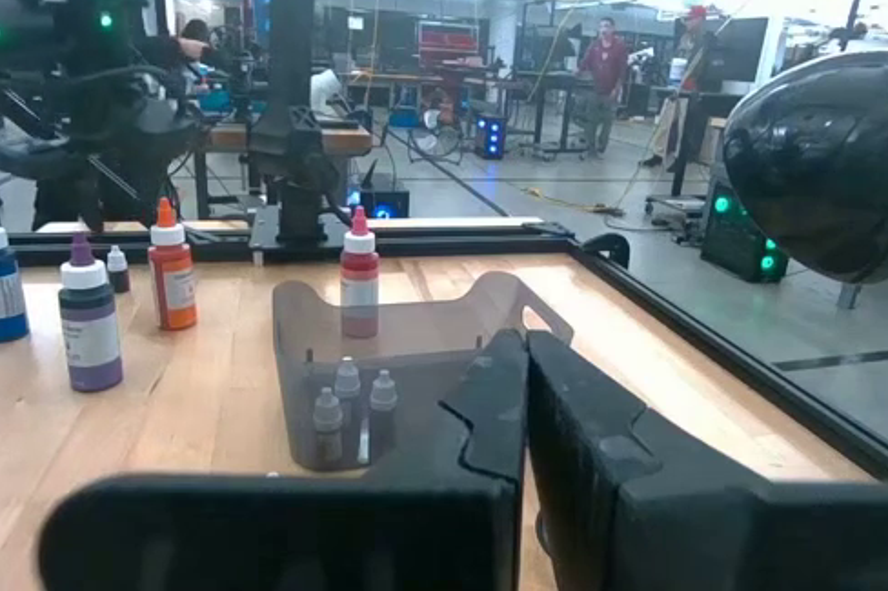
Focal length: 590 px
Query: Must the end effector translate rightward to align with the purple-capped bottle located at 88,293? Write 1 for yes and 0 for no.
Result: 0
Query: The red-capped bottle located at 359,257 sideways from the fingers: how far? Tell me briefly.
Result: Should be 0.105 metres to the left.
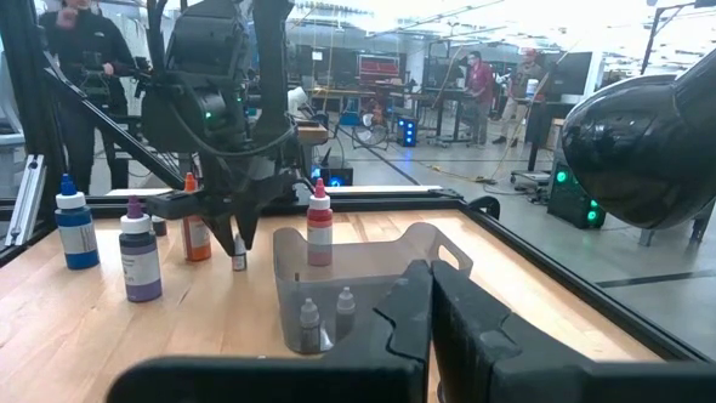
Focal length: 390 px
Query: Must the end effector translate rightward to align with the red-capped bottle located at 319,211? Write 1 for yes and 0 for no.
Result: 0
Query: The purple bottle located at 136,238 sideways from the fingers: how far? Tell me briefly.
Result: Should be 0.290 metres to the left.
